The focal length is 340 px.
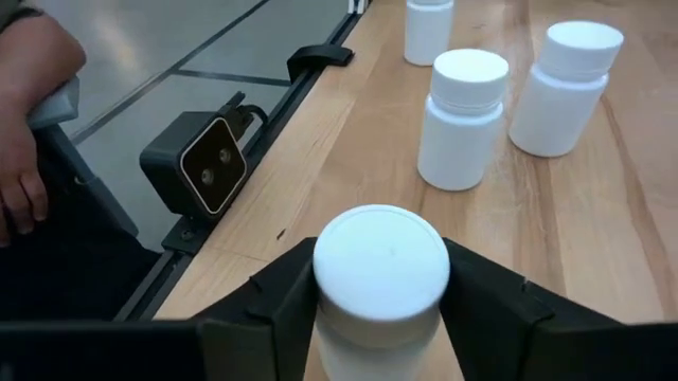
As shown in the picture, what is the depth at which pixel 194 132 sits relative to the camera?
6.80 inches

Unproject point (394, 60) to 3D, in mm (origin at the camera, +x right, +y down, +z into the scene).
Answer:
(51, -123, 319)

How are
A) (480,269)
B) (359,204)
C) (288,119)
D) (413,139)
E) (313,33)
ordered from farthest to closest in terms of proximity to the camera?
(313,33) > (288,119) > (413,139) > (359,204) > (480,269)

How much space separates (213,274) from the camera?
0.576 ft

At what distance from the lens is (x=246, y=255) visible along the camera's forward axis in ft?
0.598

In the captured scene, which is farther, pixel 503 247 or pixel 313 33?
pixel 313 33

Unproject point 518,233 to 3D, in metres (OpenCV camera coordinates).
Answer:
(0.094, 0.021, 0.179)

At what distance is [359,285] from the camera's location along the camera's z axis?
0.082 metres

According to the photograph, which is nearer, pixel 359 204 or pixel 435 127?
pixel 435 127

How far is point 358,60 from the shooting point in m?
0.324

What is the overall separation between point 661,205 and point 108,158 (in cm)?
188.4

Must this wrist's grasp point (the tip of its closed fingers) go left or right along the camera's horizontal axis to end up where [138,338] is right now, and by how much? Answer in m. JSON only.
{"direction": "left", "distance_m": 0.031}

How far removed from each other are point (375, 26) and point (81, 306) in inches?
18.04

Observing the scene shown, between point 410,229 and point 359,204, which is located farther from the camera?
point 359,204

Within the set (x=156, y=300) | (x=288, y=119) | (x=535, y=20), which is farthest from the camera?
(x=535, y=20)

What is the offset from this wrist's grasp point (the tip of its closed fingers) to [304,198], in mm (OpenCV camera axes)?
(-32, -15, 98)

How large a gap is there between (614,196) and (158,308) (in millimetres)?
250

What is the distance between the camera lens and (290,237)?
188mm

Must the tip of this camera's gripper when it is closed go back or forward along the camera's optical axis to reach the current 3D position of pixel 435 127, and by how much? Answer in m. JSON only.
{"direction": "forward", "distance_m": 0.069}

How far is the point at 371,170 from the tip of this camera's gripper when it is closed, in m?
0.115

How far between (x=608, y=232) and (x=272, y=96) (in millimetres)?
1791

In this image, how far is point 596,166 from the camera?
0.207 m

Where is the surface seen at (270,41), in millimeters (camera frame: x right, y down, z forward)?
(-473, -1025, 2312)

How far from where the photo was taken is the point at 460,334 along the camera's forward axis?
0.276ft

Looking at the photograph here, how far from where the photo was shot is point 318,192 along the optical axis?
0.210 meters

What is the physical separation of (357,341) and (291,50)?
2328mm

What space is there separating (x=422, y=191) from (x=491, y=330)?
13.9 centimetres
